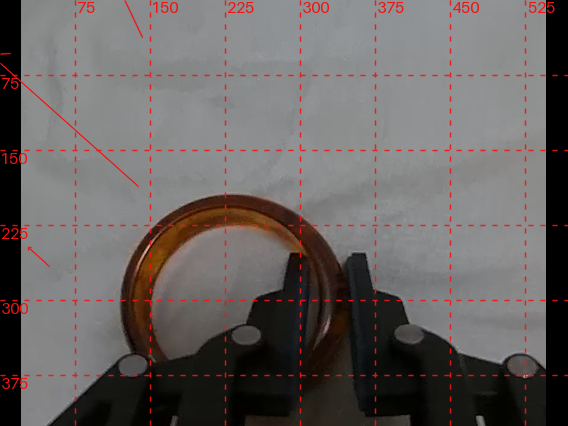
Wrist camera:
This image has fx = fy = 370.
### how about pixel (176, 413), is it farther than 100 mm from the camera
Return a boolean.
False

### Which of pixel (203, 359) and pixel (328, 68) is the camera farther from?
Pixel (328, 68)

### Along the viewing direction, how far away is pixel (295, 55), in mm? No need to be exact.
187 mm

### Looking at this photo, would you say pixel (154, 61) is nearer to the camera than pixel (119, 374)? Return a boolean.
False

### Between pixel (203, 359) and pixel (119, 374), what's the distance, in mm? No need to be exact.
20 mm

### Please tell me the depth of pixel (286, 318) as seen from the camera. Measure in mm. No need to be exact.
93 mm

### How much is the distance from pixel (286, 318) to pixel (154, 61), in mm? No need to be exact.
178 mm

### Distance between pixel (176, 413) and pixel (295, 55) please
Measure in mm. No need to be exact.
175 mm

